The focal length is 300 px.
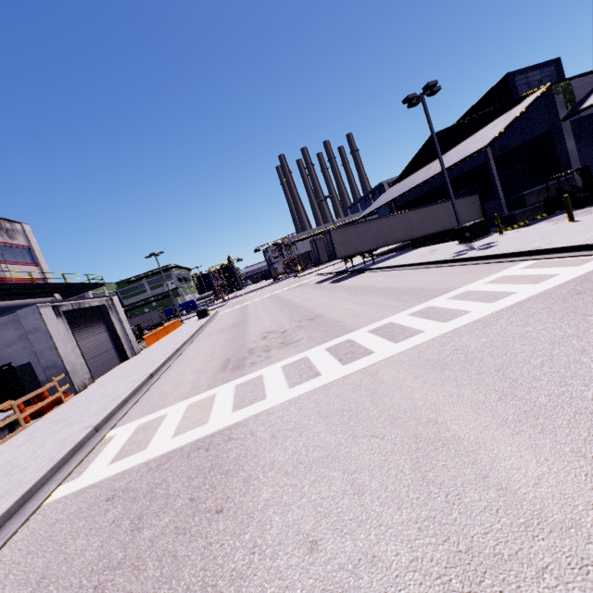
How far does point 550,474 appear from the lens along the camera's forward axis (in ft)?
9.14

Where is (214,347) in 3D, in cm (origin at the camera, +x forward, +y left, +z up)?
(1565, 433, -271)

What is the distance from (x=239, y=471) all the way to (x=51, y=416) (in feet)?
39.3

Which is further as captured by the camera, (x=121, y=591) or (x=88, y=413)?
(x=88, y=413)

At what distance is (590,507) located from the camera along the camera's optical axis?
2412mm

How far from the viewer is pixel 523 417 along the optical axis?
358 centimetres

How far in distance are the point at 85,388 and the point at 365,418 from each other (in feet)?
54.8

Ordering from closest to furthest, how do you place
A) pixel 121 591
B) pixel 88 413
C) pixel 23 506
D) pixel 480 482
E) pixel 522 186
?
pixel 480 482 → pixel 121 591 → pixel 23 506 → pixel 88 413 → pixel 522 186

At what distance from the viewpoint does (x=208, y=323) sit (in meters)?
29.8

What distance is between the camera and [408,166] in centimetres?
3719

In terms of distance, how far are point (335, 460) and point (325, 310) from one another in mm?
10863

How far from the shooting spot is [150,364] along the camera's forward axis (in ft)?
52.6

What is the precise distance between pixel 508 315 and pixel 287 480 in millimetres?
5845

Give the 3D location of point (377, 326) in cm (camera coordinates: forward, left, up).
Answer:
(918, -251, -93)

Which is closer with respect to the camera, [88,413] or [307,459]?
[307,459]

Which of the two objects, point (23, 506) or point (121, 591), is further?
point (23, 506)

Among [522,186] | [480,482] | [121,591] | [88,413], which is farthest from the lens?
[522,186]

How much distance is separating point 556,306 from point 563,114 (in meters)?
22.7

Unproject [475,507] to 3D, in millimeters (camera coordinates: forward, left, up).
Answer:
(2740, -1657, -1948)

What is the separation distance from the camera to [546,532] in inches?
92.7

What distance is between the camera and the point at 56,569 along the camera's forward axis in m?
3.88

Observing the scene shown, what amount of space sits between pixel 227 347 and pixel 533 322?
11.9m

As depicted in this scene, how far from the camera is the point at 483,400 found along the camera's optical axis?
13.5ft
